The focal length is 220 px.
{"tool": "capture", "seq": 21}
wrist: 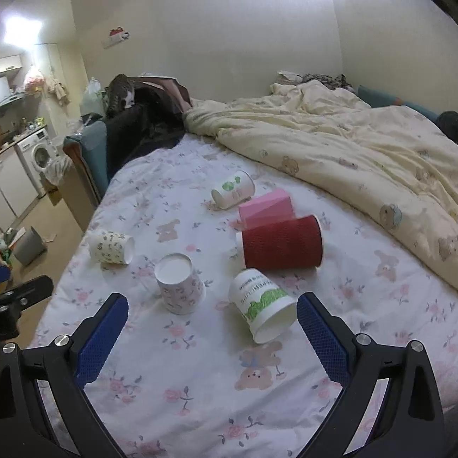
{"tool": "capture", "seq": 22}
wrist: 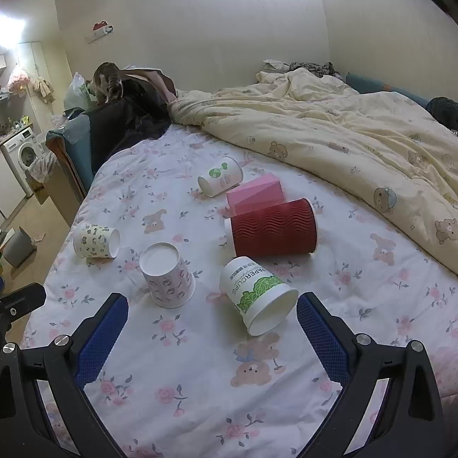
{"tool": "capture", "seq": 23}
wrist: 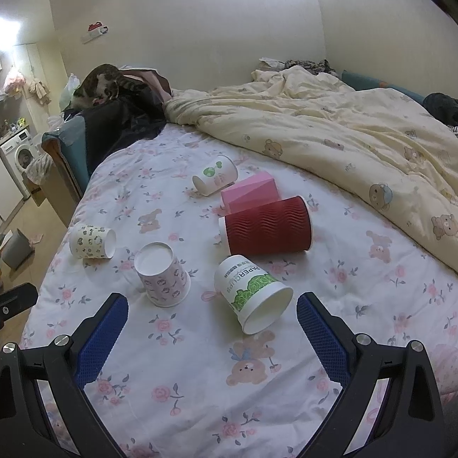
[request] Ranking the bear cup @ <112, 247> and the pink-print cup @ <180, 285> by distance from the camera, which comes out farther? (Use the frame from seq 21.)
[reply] The bear cup, it's more distant.
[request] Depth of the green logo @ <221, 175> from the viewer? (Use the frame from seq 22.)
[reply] Maybe 43.2 centimeters.
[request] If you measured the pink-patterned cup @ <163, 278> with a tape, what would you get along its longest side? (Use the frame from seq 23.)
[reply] Probably 9.0 centimeters.
